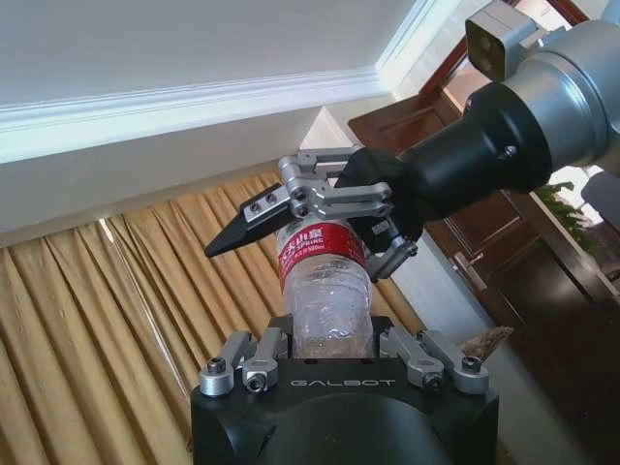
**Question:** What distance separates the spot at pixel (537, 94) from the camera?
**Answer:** about 0.22 m

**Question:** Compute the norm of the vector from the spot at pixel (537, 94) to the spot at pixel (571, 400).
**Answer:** about 2.26 m

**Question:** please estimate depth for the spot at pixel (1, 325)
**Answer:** about 1.90 m

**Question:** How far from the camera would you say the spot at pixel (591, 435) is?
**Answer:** about 1.87 m

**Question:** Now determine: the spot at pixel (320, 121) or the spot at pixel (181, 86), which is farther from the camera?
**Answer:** the spot at pixel (320, 121)

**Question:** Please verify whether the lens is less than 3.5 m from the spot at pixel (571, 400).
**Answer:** yes

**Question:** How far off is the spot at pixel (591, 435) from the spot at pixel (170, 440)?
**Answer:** about 2.09 m

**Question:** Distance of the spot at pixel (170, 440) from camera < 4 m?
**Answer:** yes

